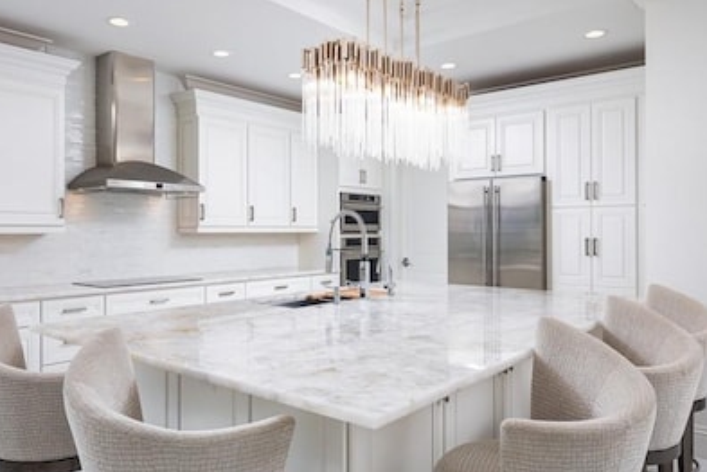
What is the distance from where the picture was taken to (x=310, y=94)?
9.30 ft

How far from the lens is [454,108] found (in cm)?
325

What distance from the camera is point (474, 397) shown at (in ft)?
8.18

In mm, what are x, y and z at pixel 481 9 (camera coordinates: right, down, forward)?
(847, -1503, 4083)

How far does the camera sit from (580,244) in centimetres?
487

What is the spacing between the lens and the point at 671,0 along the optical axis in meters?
3.53

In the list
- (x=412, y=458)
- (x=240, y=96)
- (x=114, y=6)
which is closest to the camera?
(x=412, y=458)

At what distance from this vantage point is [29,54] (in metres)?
3.89

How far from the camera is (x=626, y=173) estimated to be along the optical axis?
466 cm

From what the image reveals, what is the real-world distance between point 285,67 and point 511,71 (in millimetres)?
1948

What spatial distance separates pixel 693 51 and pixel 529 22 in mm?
1000

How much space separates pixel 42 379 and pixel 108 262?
305cm

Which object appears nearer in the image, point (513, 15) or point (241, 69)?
point (513, 15)

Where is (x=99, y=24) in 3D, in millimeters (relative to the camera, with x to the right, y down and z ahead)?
(-1701, -1406, 3960)

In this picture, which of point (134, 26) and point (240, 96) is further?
point (240, 96)

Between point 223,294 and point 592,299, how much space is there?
290cm

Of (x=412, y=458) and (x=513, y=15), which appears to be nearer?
(x=412, y=458)

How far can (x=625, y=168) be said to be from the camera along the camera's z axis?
184 inches

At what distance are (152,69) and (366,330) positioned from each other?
3.37 metres

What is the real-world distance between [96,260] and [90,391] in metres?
3.57

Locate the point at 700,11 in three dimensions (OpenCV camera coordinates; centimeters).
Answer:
(192, -124, 344)

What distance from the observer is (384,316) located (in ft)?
8.96

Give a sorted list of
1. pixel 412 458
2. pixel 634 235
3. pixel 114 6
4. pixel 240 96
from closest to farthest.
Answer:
1. pixel 412 458
2. pixel 114 6
3. pixel 634 235
4. pixel 240 96
